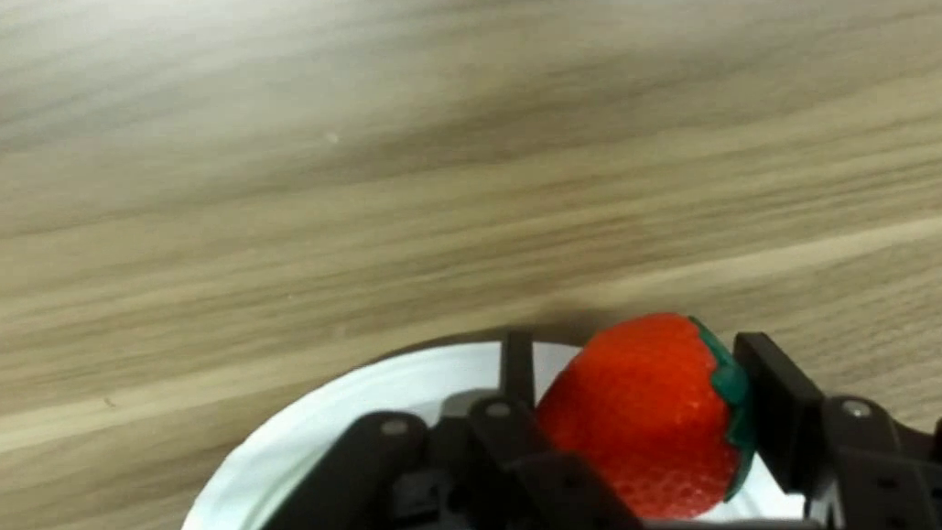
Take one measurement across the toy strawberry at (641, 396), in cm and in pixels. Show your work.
True size ~ 4.6 cm
Edge pixels: (584, 348), (743, 481)
Size in the image = sqrt((743 - 584)**2 + (481 - 348)**2) = 207 px
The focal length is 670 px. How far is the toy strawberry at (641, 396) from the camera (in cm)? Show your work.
Distance = focal length * true size / size in the image = 670 * 4.6 / 207 = 14.9 cm
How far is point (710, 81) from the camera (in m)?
0.183
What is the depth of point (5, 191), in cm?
18.4
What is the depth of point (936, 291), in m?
0.210
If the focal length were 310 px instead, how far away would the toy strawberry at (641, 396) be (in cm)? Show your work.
Distance = focal length * true size / size in the image = 310 * 4.6 / 207 = 6.9 cm
